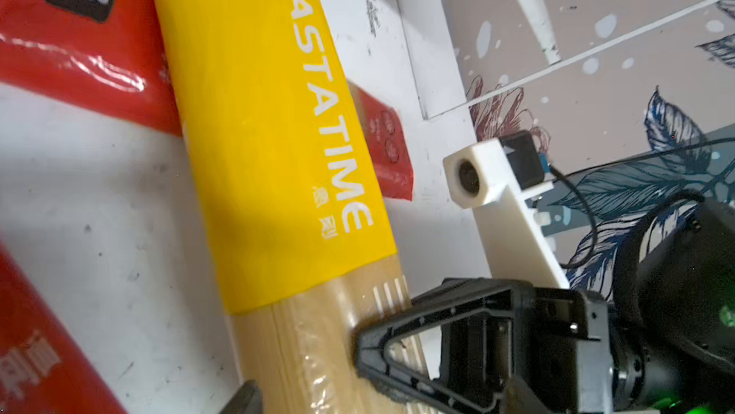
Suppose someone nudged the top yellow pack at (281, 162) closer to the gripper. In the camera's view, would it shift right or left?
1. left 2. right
2
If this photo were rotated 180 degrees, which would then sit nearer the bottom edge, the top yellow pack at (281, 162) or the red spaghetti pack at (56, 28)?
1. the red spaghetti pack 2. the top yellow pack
1
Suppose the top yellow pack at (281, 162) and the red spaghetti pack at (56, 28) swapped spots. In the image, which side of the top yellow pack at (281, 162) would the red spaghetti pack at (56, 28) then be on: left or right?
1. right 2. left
1
